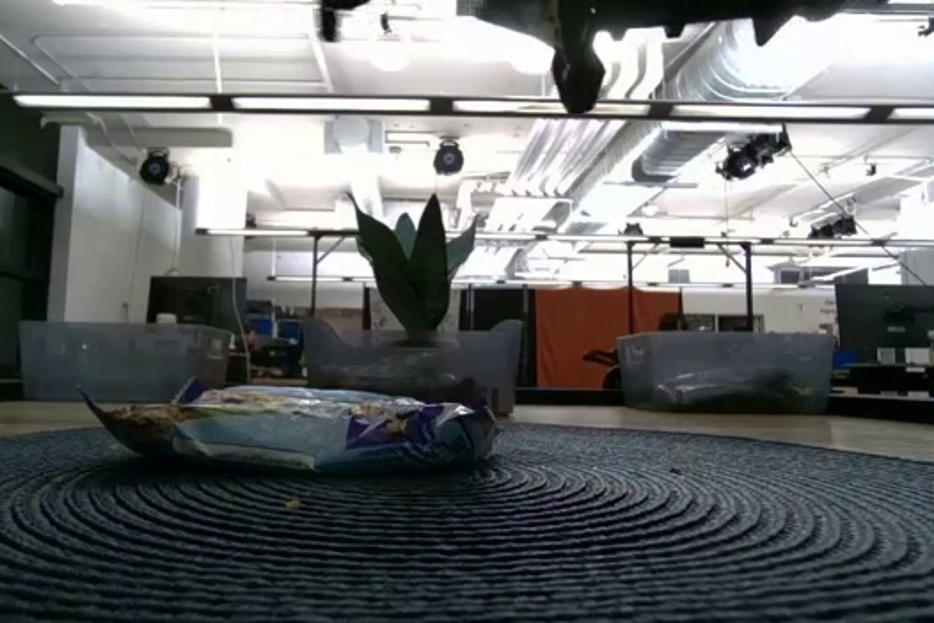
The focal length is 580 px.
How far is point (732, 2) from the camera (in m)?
0.399
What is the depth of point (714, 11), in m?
0.405
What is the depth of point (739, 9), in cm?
40.5
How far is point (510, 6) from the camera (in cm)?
41.3
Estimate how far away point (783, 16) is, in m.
0.390
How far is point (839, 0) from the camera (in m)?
0.406
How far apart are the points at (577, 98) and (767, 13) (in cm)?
13.5
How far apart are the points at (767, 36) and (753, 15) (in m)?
0.020
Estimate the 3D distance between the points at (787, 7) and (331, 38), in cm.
37.9
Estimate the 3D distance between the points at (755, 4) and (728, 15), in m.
0.017
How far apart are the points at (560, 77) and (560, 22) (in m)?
0.081
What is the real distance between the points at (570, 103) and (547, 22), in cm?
7.5
